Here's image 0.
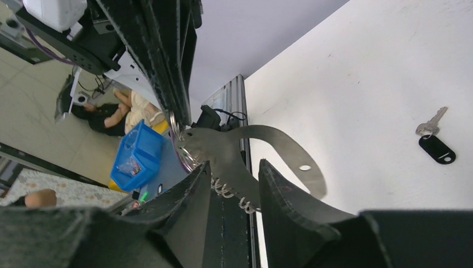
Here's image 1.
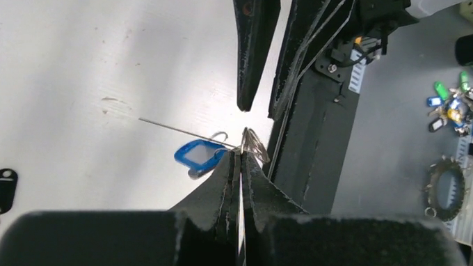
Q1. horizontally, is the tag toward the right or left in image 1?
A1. left

